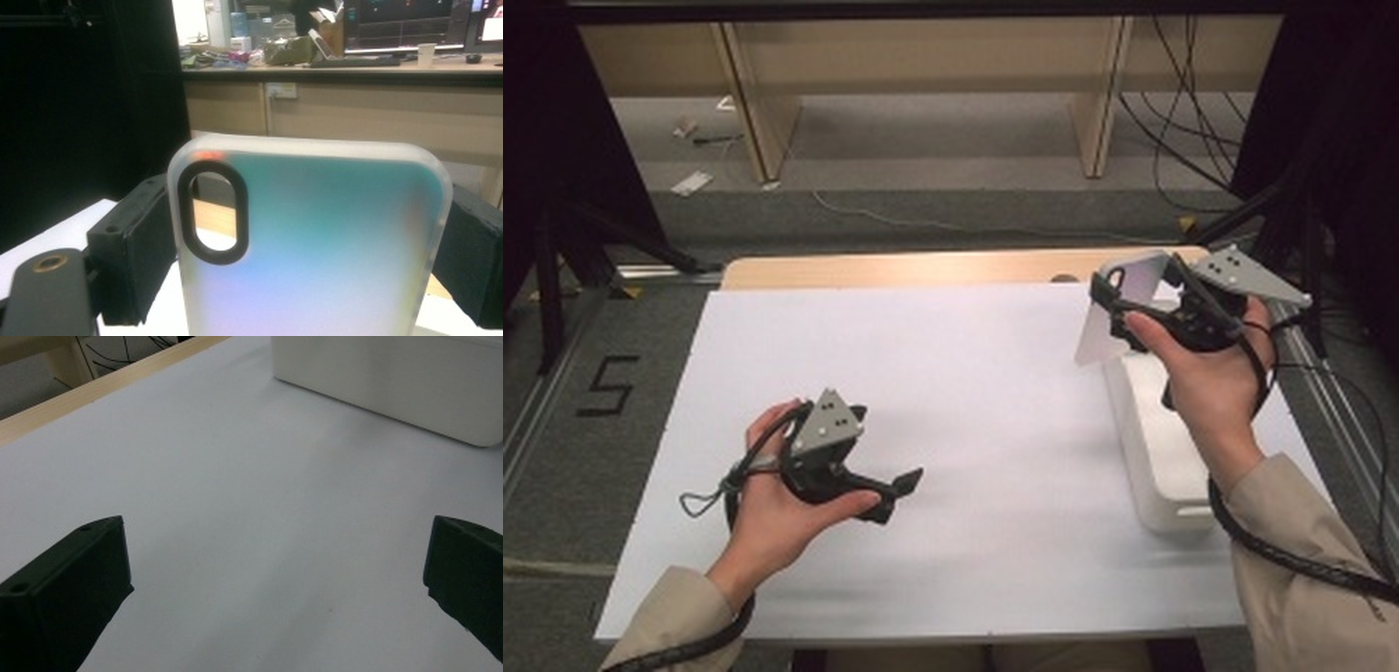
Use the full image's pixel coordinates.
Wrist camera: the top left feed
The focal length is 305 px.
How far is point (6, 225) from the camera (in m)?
1.014
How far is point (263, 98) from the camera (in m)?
1.706
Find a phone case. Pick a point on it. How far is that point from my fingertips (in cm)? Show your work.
Where the fingertips would meet: pixel (290, 186), depth ~ 11.2 cm
Phone case: pixel (320, 245), depth ~ 7.8 cm
Ahead = object depth - fingertip depth = 7.8 - 11.2 = -3.4 cm
Right of the fingertips ~ 0.5 cm
Down from the fingertips ~ 1.3 cm
Straight-line distance = sqrt(ahead**2 + right**2 + down**2) = sqrt((-3.4)**2 + 0.5**2 + 1.3**2) = 3.7 cm
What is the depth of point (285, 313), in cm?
8.7
